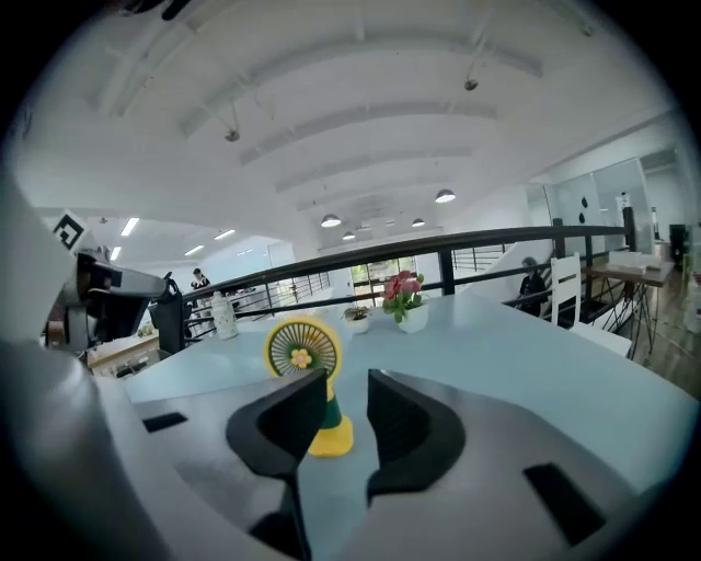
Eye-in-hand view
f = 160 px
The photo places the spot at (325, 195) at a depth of 15.8 feet.
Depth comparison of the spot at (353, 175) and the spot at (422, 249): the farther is the spot at (353, 175).
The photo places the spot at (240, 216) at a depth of 10.5 feet.
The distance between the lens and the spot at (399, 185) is 15.5 feet.
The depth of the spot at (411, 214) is 19.2 feet.
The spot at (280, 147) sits 8.6 feet from the camera.
